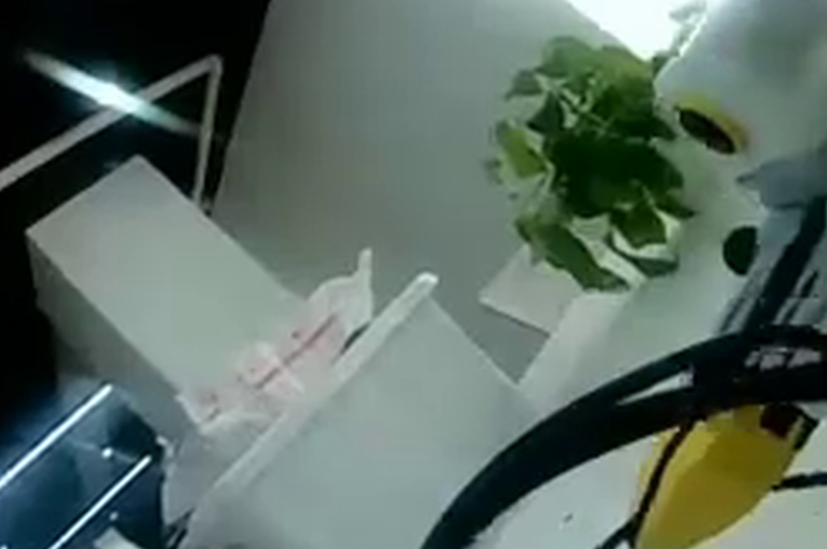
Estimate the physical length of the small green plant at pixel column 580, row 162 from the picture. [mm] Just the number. 344
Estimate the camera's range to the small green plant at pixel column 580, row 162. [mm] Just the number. 889
